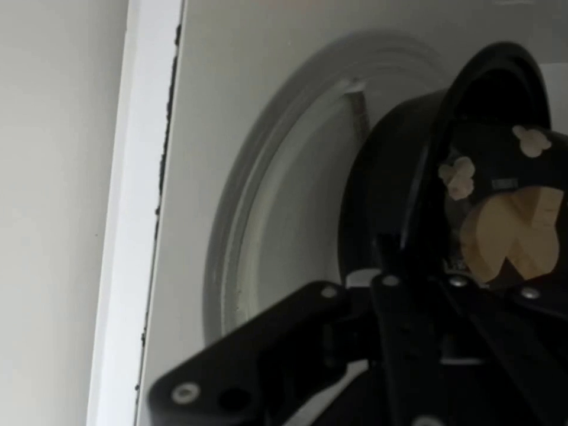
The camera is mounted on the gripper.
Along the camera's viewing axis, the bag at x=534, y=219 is 18.2 cm out.
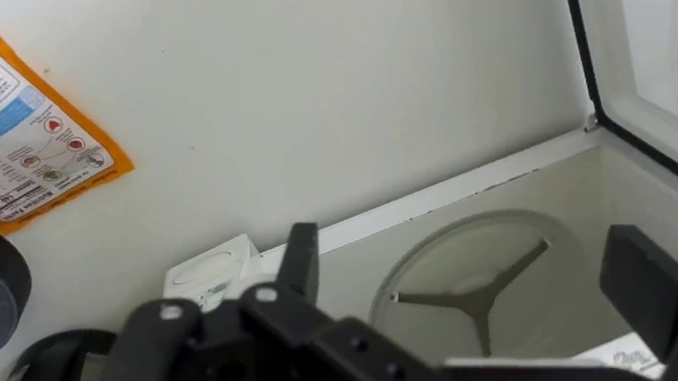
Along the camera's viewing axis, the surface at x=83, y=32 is 45.6 cm out.
